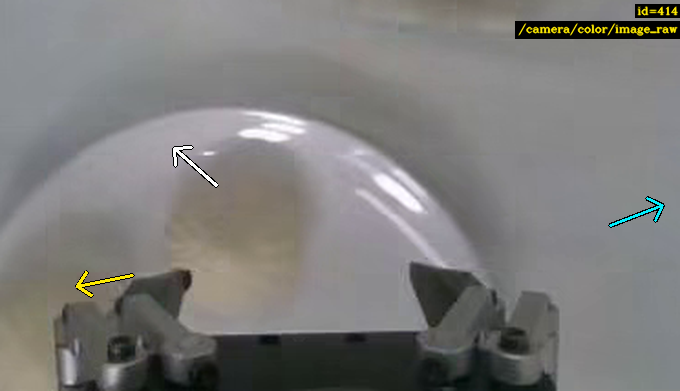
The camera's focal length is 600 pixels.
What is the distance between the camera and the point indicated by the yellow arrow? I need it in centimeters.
Approximately 34.1 centimetres.
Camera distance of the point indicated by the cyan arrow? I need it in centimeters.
Approximately 40.7 centimetres.
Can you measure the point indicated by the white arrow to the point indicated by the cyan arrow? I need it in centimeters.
Approximately 31.1 centimetres.
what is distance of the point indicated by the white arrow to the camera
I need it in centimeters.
Approximately 34.4 centimetres.
